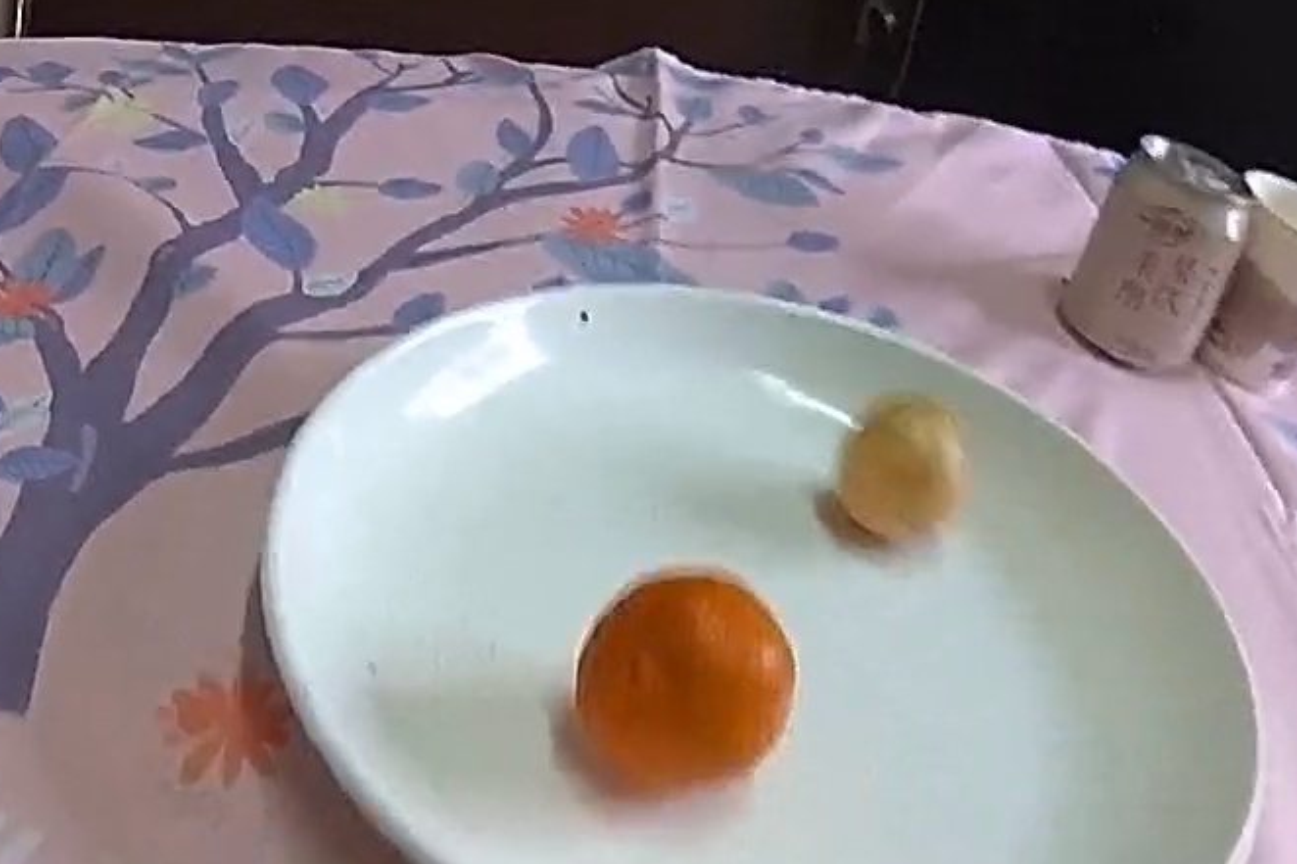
Does the orange at (686, 672) have a width larger than 7.2 cm? no
Looking through the camera, how would the white plate at (1023, 725) have to move, left/right, up/down and forward/back, to end up at the orange at (686, 672)? In centimetres, please. left: 9.2, up: 2.0, back: 6.7
